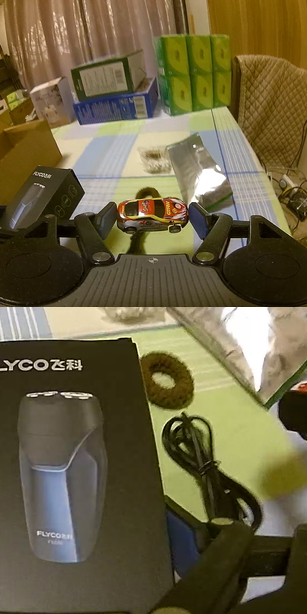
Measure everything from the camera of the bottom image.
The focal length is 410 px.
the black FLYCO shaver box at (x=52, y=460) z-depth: 13.8 cm
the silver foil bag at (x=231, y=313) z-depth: 32.2 cm
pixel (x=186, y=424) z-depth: 26.9 cm
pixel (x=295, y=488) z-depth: 27.9 cm
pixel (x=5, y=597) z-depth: 11.3 cm
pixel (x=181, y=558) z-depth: 12.2 cm
